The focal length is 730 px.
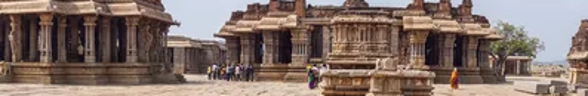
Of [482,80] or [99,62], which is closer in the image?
[99,62]

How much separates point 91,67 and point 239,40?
14458mm

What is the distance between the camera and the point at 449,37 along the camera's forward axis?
104ft

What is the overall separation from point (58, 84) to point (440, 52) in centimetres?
1638

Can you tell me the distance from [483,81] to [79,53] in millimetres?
17800

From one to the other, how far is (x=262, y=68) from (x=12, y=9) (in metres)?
12.0

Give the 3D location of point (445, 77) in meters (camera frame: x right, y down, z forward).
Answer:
(6.30, 1.24, 31.07)

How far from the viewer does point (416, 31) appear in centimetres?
3036

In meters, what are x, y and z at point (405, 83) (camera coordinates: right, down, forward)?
(2.13, 0.68, 14.27)

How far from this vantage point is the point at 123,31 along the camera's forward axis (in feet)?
88.5

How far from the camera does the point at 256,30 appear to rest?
33546 millimetres

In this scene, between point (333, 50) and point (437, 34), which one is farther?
point (437, 34)

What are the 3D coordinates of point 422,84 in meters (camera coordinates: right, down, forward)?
(2.50, 0.72, 14.44)

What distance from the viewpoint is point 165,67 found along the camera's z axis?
95.0ft

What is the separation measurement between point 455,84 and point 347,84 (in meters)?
11.4

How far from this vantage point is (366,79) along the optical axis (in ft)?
46.0

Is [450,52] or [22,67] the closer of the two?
[22,67]

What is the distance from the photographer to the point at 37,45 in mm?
25533

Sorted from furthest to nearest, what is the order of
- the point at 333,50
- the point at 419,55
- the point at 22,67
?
1. the point at 419,55
2. the point at 22,67
3. the point at 333,50

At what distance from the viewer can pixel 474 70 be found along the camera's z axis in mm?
32657

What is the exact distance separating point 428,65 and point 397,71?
19.1 m

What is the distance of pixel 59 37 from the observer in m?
24.9

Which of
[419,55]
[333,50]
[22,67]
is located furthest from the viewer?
[419,55]
